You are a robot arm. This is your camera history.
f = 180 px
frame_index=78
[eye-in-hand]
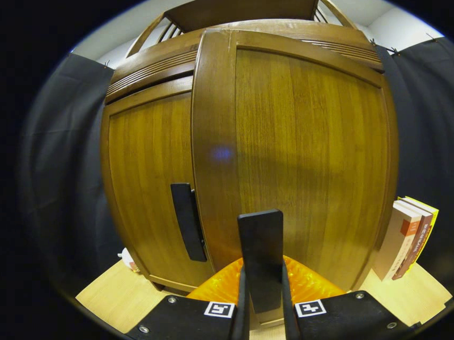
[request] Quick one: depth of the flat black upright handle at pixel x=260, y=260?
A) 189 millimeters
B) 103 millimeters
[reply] B)
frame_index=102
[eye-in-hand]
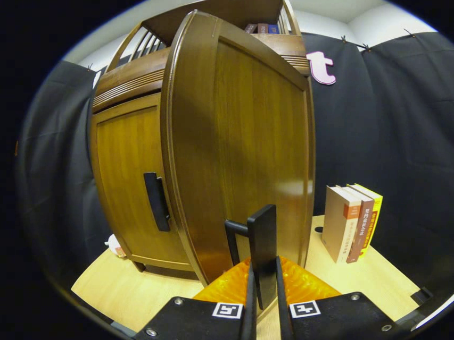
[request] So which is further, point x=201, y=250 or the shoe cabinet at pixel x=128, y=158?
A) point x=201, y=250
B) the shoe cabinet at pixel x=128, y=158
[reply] B)
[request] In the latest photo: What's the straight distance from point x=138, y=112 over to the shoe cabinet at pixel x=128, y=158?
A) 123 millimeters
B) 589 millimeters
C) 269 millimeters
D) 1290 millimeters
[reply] A)
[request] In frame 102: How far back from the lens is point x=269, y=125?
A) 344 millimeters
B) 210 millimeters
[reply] B)
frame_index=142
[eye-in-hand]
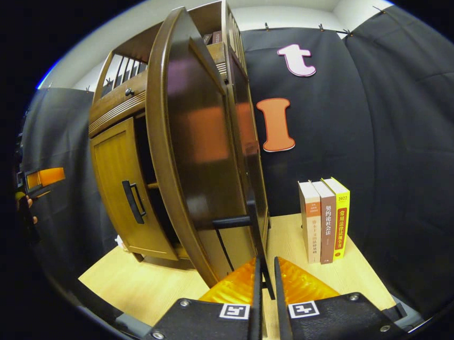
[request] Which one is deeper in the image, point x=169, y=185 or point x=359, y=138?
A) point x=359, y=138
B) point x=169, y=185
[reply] A)
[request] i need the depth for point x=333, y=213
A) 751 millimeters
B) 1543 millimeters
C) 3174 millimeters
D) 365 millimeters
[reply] D)
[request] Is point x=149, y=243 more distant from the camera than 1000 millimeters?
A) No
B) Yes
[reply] A)
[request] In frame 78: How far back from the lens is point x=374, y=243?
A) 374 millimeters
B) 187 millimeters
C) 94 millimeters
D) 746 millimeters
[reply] B)
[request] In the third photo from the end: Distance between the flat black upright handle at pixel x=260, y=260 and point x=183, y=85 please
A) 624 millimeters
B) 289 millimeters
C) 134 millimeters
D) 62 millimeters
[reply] B)
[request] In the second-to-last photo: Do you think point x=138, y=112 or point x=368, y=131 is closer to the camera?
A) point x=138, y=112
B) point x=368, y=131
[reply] A)
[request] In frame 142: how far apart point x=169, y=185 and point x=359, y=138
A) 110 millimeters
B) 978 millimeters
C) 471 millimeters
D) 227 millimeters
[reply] B)
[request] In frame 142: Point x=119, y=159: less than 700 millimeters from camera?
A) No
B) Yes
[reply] B)
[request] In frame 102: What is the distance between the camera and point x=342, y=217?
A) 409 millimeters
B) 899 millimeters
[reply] A)
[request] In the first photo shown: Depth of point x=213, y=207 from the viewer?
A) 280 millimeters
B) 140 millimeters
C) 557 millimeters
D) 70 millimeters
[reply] B)
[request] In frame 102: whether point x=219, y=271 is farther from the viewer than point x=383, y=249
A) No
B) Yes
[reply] A)
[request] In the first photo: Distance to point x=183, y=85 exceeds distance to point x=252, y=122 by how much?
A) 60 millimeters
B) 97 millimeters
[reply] B)
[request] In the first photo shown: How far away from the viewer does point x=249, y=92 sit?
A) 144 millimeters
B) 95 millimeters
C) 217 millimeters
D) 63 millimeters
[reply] A)
